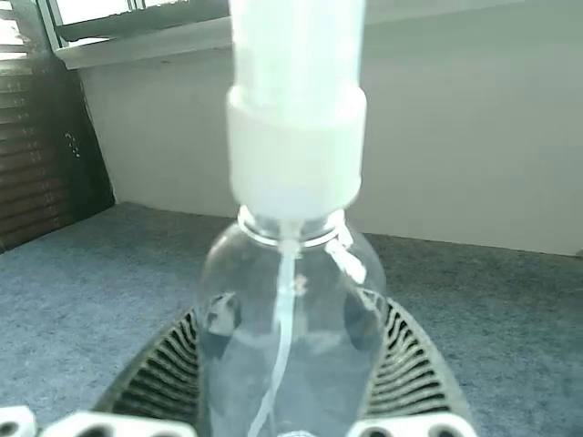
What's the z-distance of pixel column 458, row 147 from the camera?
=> About 0.426 m.
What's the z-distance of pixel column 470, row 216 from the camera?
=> About 0.447 m.
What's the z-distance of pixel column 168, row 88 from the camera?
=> About 0.596 m.
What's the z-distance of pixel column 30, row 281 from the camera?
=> About 0.504 m.
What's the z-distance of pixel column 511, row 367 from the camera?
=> About 0.288 m.
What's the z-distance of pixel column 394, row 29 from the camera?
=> About 0.411 m.
